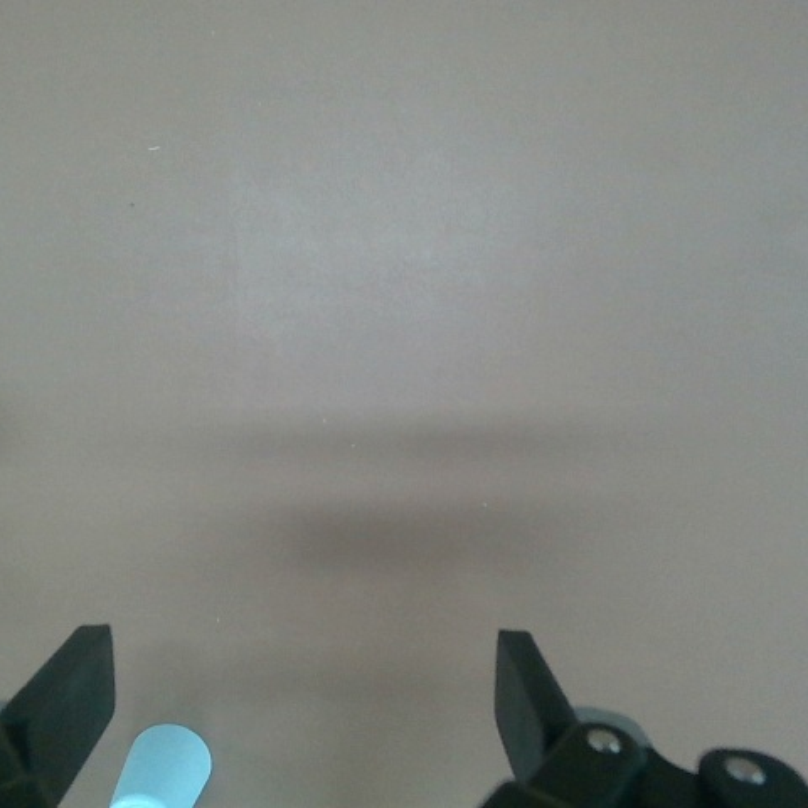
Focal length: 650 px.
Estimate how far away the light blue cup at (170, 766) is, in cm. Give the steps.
Actual size ≈ 7.5 cm
Opposite edges: (125, 766), (211, 766)
Size in the image = 211 − 125 = 86 px
Distance from the camera = focal length × actual size ÷ size in the image = 650 × 7.5 ÷ 86 = 56.7 cm
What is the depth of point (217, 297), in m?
0.541
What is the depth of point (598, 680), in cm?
57.4
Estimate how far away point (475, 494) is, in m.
0.556
